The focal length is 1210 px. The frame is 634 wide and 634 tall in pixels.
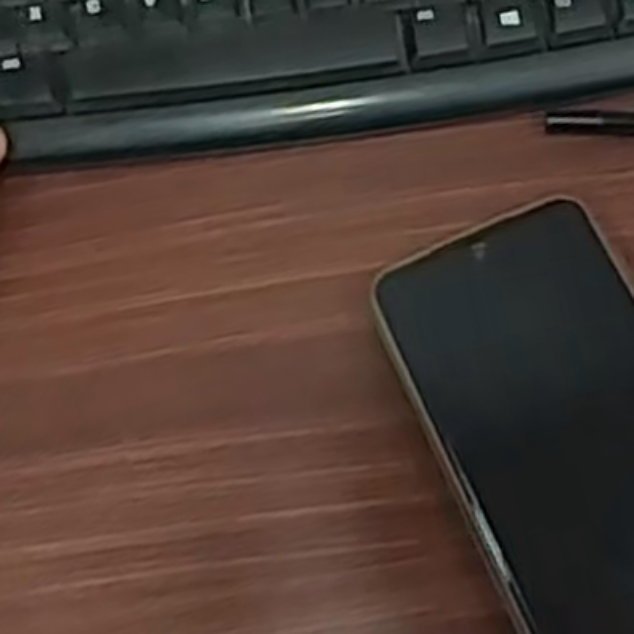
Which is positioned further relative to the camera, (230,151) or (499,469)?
(230,151)

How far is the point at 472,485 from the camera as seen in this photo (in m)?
0.360

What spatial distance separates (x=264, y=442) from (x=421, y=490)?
5.1 cm

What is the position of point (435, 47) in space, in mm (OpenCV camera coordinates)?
(40, -90, 397)

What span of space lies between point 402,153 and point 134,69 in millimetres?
94

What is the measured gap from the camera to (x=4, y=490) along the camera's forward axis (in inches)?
15.12

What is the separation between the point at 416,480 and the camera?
36.9 cm

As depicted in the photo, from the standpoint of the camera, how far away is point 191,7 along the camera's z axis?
405 mm

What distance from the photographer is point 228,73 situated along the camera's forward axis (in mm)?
402

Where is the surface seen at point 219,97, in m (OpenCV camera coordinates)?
(-0.033, -0.074, 0.402)

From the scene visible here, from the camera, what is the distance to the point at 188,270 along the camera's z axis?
398 mm

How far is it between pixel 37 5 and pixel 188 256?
0.330ft

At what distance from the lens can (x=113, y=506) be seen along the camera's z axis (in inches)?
14.92

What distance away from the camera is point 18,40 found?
406 millimetres

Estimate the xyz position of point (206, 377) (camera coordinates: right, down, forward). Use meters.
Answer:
(-0.035, 0.019, 0.390)

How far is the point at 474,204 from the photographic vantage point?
391mm

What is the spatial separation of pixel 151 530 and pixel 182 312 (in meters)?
0.068

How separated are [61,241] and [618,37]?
0.196 meters

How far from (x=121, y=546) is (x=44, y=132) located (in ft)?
0.441
